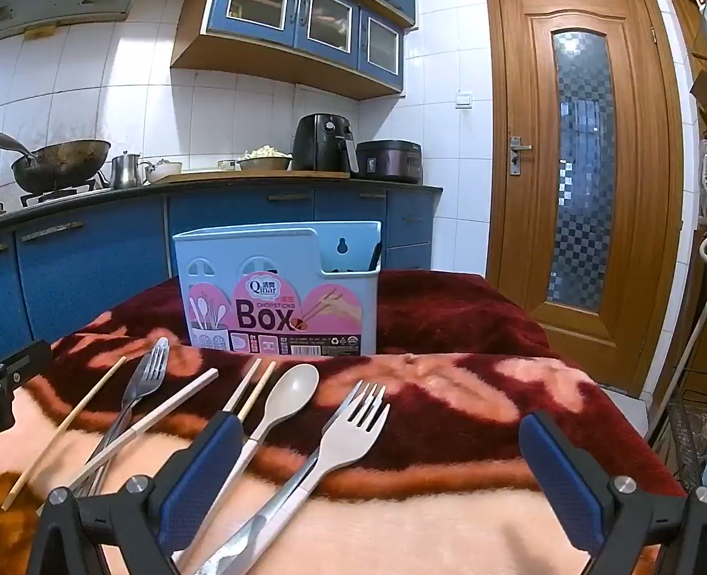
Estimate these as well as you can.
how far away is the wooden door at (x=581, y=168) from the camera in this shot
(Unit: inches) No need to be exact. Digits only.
43

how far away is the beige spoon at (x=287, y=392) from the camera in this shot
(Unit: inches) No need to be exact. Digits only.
8

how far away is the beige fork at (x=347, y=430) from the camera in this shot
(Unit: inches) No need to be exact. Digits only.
7

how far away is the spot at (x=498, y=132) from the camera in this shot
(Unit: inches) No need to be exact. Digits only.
50

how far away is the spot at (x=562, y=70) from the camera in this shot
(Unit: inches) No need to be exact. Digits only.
40

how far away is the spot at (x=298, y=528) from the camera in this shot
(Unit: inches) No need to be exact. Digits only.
4

